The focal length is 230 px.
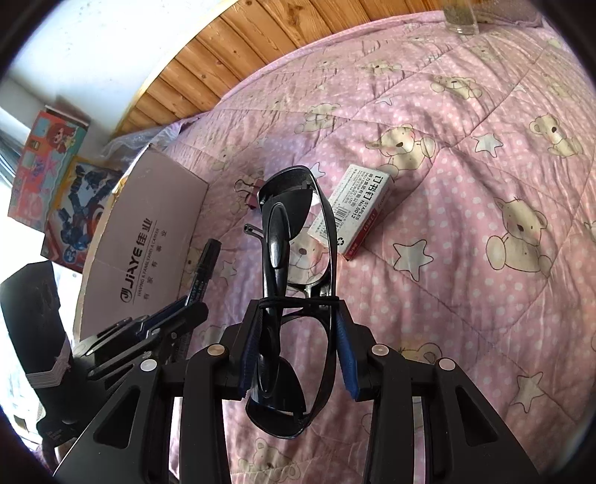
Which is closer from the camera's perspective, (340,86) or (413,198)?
(413,198)

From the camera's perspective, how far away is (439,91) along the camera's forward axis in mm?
165

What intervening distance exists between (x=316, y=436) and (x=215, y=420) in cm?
11.7

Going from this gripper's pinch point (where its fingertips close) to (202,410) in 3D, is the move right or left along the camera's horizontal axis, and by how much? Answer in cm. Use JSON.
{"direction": "left", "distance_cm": 2.7}

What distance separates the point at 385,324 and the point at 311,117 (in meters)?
0.25

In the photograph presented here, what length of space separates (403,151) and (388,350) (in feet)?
0.53

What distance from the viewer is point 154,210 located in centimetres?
25.1

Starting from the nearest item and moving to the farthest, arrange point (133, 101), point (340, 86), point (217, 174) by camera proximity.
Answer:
point (340, 86), point (217, 174), point (133, 101)

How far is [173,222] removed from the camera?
276 mm

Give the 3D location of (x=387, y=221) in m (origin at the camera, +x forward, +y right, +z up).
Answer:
(0.156, 0.067, 0.018)

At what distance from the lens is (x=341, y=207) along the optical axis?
16.3 centimetres

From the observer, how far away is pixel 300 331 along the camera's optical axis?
6.35 inches

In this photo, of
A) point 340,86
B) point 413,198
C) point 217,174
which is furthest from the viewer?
point 217,174

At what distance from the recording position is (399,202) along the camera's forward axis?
0.511 ft

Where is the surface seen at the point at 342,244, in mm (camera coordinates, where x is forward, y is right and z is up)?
(153, 32, 1)

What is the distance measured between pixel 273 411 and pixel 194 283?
123 mm

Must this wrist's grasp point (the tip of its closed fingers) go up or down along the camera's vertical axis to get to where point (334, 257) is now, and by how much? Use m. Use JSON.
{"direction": "up", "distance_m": 0.031}

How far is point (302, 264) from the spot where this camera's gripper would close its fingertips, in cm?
5.9

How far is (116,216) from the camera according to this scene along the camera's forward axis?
205 mm

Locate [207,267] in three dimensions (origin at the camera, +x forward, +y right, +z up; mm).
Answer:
(184, -74, -18)

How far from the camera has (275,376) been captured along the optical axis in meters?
0.10

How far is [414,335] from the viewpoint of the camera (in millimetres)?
117

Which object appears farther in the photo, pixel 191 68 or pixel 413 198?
pixel 191 68

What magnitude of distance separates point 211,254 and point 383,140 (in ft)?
0.60

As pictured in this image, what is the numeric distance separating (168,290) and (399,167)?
0.29 meters

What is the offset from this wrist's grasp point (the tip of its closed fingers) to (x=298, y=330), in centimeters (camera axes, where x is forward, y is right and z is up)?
(3.3, 0.2, -2.5)

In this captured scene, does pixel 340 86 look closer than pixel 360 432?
No
